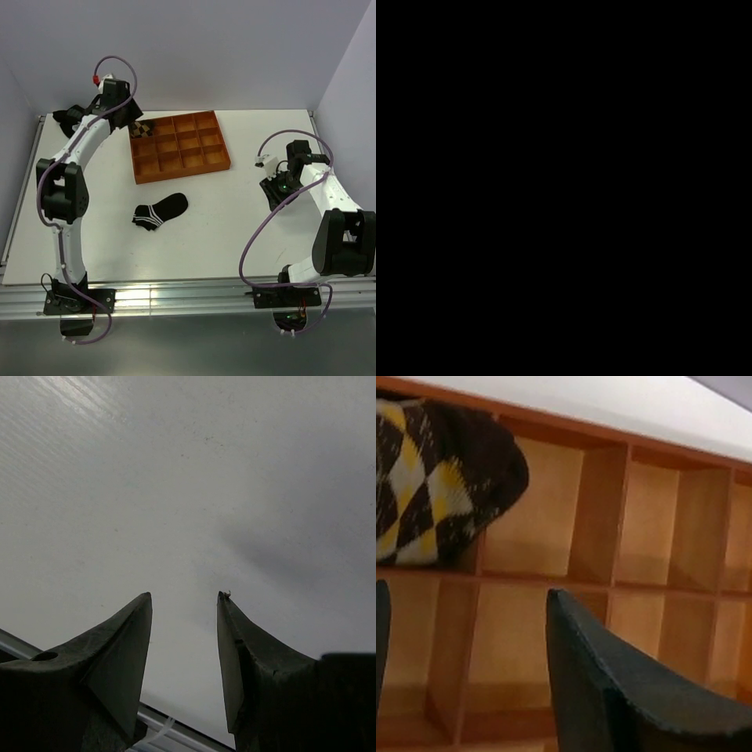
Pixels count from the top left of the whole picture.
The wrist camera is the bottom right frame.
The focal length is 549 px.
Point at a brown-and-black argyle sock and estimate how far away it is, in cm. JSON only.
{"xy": [410, 481], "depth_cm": 22.2}
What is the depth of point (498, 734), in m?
0.296
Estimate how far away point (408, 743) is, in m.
0.275
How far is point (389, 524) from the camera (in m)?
0.217
